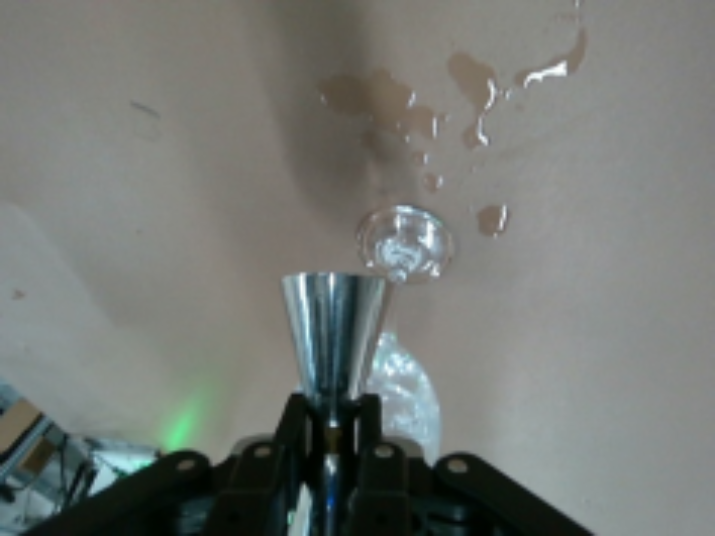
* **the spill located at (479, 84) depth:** 22.8 cm
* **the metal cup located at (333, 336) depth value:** 14.0 cm
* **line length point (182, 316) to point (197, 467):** 35.5 cm
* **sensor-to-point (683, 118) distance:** 21.7 cm
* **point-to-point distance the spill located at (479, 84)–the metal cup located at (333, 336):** 16.6 cm
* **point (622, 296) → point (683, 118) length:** 12.7 cm
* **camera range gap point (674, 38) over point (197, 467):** 8.7 cm
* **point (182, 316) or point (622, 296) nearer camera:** point (622, 296)
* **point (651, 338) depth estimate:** 32.1 cm
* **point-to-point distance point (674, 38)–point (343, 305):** 19.8 cm
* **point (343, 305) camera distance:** 13.9 cm
